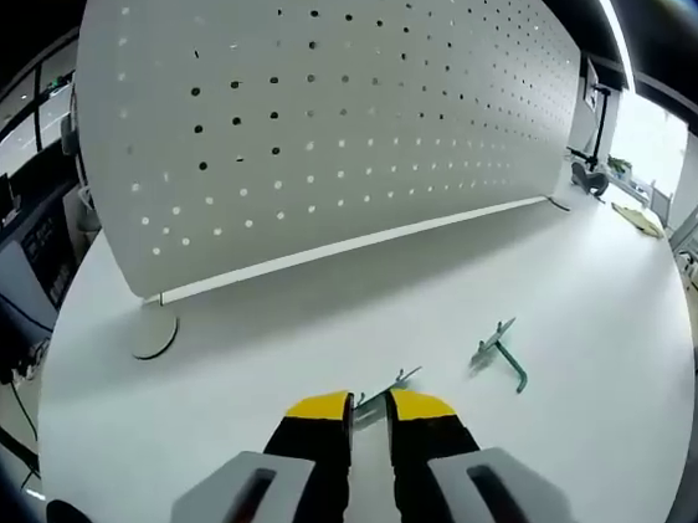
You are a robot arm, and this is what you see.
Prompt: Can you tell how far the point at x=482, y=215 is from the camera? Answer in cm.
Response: ~33.1 centimeters

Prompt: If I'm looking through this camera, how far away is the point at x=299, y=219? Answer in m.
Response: ~0.208 meters

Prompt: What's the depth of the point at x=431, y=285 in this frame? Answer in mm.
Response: ~212 millimeters

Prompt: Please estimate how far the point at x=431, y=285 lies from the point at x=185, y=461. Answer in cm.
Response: ~21.9 centimeters

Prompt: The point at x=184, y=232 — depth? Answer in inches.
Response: ~6.5 inches

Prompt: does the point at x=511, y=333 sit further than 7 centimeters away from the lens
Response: yes

